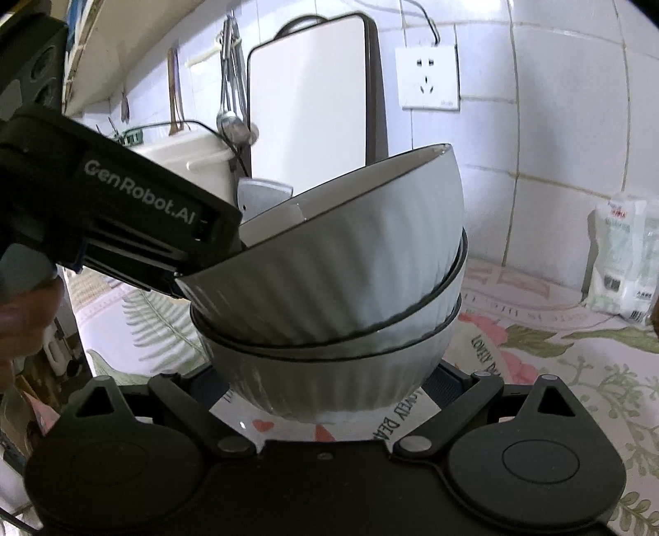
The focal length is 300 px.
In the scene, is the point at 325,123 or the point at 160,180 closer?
the point at 160,180

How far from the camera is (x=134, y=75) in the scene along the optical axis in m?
0.83

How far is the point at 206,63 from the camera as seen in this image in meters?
0.56

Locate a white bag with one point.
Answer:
(626, 264)

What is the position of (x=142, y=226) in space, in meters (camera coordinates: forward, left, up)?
(0.087, 0.060, 0.019)

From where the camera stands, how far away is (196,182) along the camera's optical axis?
0.52m

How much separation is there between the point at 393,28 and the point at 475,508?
1.581 feet

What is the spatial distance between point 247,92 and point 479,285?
531 millimetres

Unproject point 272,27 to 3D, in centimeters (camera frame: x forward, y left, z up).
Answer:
(41.4, 9.5, 48.0)

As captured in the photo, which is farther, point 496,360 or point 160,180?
point 496,360

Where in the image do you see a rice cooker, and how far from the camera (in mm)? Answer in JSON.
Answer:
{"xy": [198, 165], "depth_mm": 503}

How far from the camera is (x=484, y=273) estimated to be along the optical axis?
1.162ft

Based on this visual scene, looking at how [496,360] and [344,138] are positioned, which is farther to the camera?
[344,138]

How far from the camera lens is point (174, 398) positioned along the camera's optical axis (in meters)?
0.07

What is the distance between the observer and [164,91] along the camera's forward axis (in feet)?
2.41

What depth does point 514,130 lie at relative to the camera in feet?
0.94

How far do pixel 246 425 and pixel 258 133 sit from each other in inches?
20.11

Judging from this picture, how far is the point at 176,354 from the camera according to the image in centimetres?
27.3

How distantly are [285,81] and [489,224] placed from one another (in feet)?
1.31
